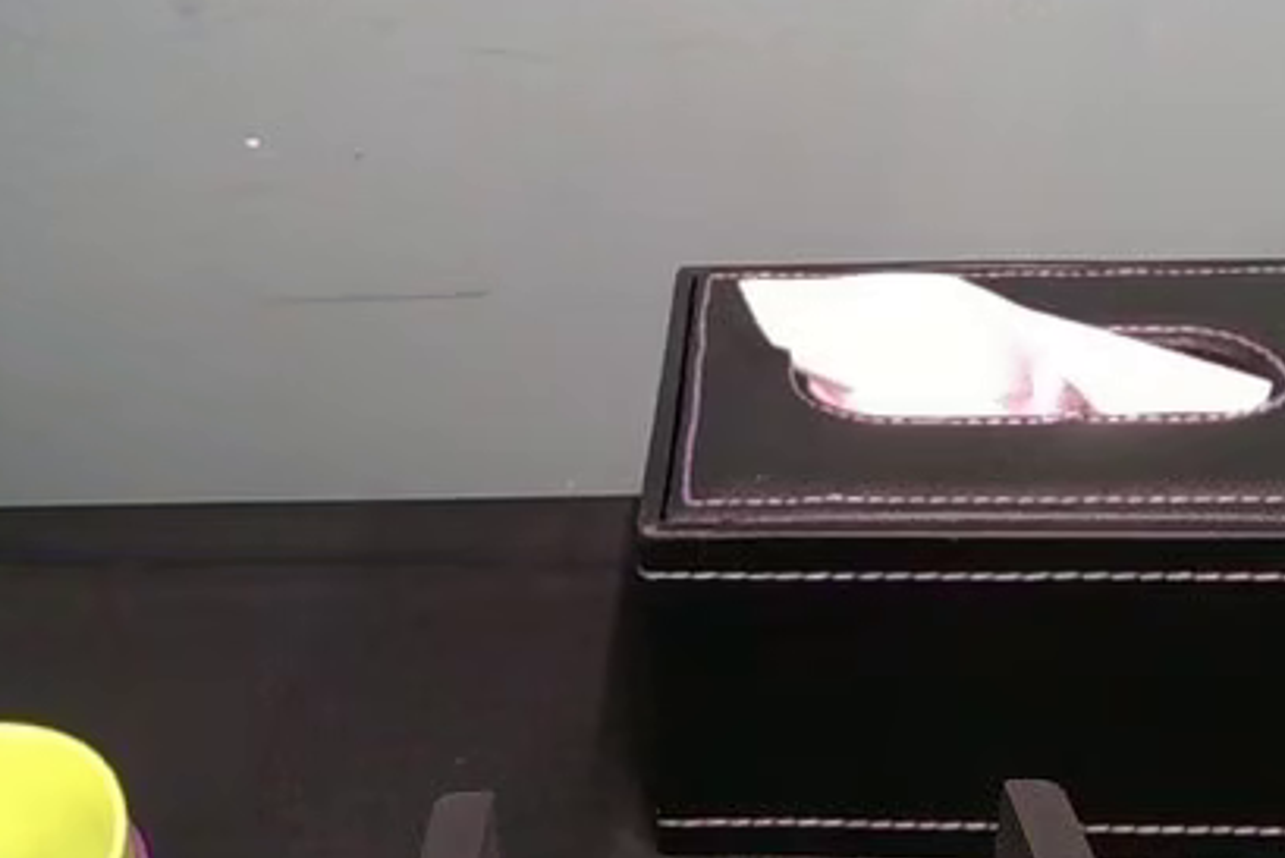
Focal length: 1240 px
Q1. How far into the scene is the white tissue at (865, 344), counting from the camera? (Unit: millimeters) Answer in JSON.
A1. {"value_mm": 282}

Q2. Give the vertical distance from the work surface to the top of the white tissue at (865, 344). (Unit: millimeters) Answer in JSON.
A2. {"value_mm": 111}

